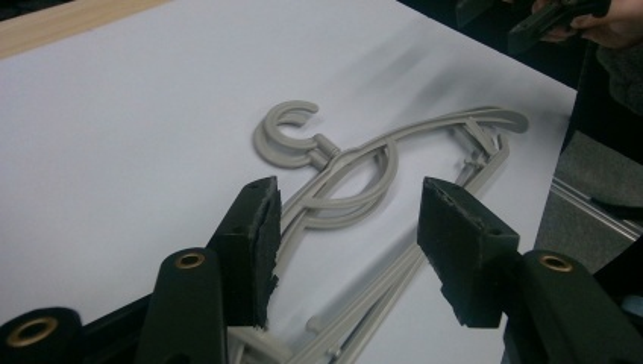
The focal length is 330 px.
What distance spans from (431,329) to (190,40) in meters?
0.39

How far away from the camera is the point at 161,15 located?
0.40 meters

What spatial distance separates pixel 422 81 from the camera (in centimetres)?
42.0

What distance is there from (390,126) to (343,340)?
0.23 meters

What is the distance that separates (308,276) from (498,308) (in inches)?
7.29

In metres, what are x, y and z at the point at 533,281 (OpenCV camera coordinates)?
(0.040, 0.019, 0.063)

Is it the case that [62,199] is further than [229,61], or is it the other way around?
[229,61]

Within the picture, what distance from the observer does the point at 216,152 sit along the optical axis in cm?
29.6

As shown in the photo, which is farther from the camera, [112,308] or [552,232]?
[552,232]

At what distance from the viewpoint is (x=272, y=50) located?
398 mm

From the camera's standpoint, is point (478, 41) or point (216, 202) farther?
point (478, 41)

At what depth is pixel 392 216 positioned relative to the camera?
293 millimetres

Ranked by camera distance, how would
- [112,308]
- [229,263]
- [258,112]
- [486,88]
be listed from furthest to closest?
[486,88] > [258,112] > [112,308] > [229,263]

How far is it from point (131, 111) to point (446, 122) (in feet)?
1.06

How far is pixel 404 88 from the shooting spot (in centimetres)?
40.5

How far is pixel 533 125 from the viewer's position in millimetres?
412

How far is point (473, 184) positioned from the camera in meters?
0.32

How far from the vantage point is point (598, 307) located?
5.5 centimetres

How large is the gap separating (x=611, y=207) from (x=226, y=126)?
5.390 feet

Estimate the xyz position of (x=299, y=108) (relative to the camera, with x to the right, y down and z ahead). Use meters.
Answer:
(-0.023, -0.075, 0.334)

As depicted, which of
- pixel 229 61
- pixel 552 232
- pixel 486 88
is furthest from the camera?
pixel 552 232

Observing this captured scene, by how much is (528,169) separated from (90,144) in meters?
0.44

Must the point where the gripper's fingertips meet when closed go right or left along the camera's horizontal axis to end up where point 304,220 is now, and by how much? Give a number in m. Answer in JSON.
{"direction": "left", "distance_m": 0.024}

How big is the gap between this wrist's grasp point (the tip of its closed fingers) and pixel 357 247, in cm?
16.3

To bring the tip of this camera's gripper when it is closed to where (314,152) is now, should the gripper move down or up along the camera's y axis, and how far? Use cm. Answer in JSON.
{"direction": "up", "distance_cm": 3.5}

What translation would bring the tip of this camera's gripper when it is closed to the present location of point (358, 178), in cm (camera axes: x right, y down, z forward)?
(2.5, -1.1, 19.7)

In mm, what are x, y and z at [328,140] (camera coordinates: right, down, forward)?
(6, -39, 305)
